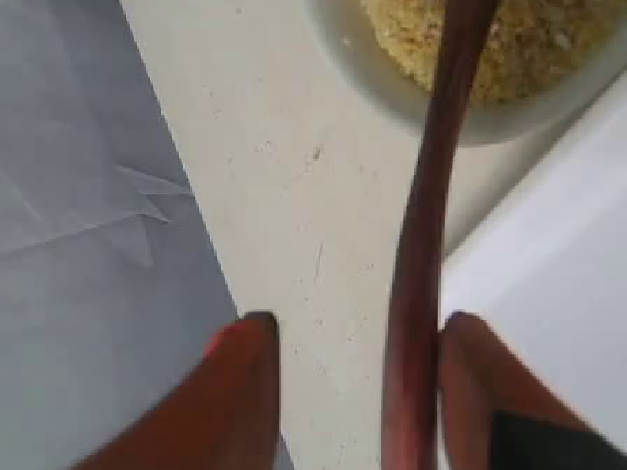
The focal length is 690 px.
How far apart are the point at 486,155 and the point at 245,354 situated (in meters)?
0.132

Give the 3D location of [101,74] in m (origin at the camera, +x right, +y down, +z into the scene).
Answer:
(-0.173, -0.131, 0.569)

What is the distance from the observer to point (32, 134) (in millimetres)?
536

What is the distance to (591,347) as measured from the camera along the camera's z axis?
192mm

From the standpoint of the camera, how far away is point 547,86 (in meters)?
0.137

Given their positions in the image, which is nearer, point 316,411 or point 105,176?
point 316,411

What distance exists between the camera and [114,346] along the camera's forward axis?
1.690 feet

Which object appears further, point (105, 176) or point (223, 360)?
point (105, 176)

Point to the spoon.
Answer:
(435, 179)

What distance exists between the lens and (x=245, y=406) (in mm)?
95

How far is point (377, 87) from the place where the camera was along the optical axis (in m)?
0.166

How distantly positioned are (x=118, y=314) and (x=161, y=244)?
0.202 feet

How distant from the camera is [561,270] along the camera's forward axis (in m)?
0.193

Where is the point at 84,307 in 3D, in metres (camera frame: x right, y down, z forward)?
(-0.163, 0.051, 0.515)

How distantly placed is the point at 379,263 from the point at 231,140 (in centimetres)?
14.1

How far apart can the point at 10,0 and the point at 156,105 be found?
13.8cm

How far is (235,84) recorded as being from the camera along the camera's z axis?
35.8 cm

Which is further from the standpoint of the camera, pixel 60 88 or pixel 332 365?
pixel 60 88
